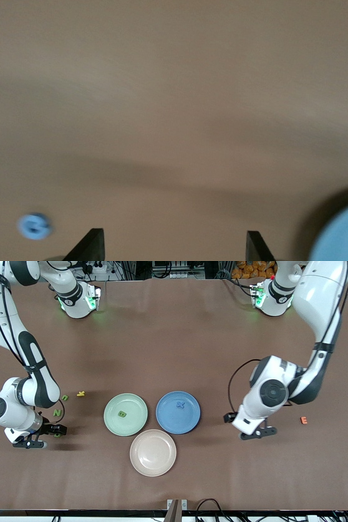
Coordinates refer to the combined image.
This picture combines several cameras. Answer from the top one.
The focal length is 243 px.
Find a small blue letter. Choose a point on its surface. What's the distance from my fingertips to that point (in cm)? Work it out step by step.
Where the fingertips would meet: at (175, 242), depth ≈ 16.4 cm
Small blue letter: at (34, 225), depth ≈ 29.3 cm
Ahead = object depth - fingertip depth = 29.3 - 16.4 = 12.9 cm
Right of the fingertips ≈ -18.2 cm
Down from the fingertips ≈ 3.0 cm
Distance = sqrt(ahead^2 + right^2 + down^2) = sqrt(12.9^2 + (-18.2)^2 + 3.0^2) = 22.5 cm
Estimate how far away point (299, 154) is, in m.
0.272
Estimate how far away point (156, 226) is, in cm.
29.4
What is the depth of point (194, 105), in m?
0.267
